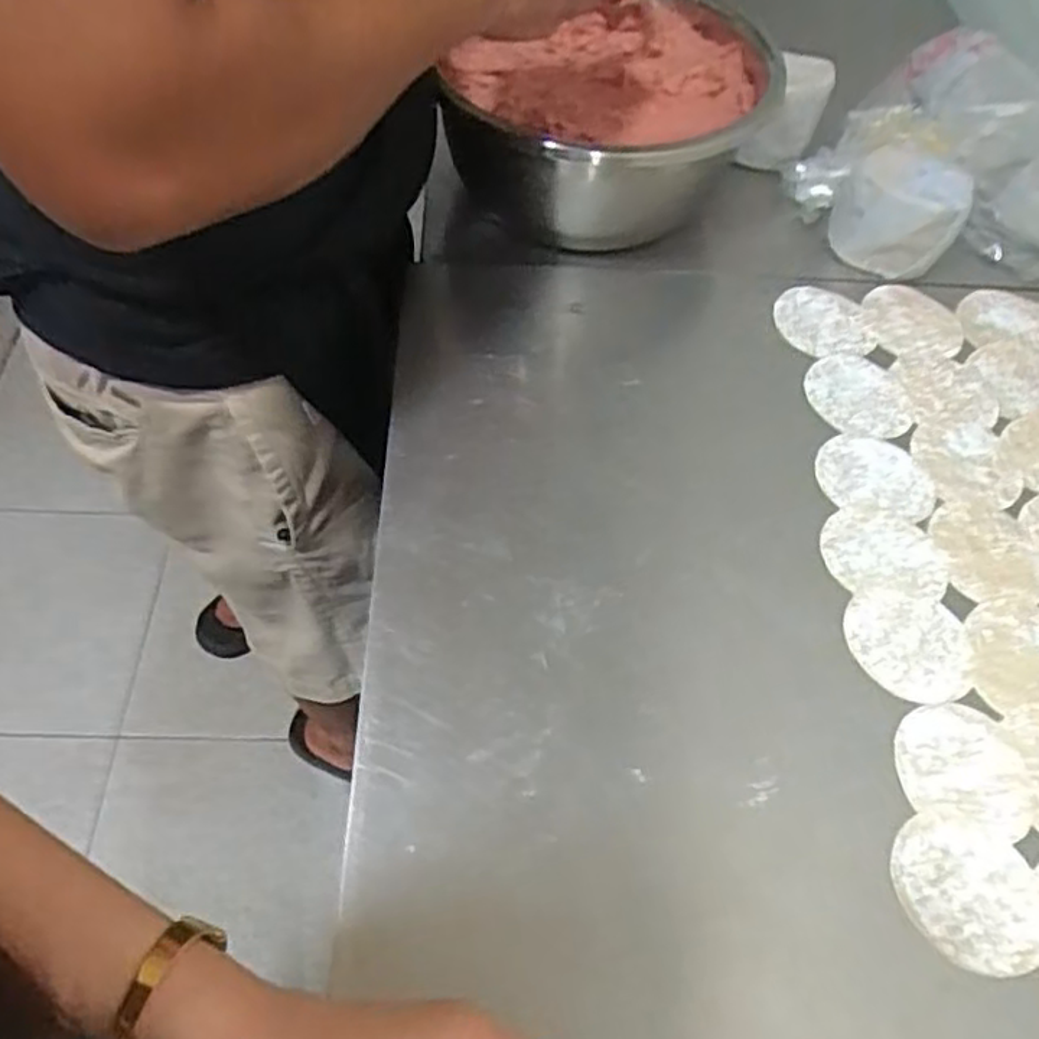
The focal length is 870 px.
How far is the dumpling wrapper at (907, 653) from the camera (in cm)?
54.2
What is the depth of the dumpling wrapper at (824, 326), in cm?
70.0
